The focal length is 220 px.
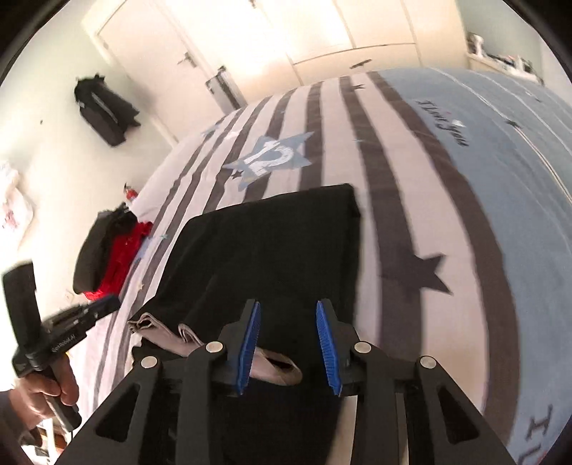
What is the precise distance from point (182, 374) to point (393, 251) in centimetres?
20.2

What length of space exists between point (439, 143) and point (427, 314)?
10.57 inches

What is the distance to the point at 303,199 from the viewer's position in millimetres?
238

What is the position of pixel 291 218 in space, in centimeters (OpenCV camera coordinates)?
(0.5, -3.2, 23.1)

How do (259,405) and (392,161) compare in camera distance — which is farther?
(392,161)

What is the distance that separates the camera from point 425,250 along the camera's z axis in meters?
0.186

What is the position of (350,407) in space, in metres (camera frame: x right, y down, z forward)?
(0.051, 0.127, 0.138)

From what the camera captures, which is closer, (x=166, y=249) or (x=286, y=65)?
(x=166, y=249)

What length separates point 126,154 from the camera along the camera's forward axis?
5.322 feet

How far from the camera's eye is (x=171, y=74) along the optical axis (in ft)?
4.634

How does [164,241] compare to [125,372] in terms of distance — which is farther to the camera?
[164,241]

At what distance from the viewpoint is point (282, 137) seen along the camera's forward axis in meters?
0.442

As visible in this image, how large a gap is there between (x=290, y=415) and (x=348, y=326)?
0.385 feet

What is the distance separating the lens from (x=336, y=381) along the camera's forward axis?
0.066m

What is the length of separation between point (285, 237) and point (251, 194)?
16.4cm

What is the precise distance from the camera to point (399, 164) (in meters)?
0.262

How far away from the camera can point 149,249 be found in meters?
0.415

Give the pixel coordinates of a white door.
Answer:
[150,68]
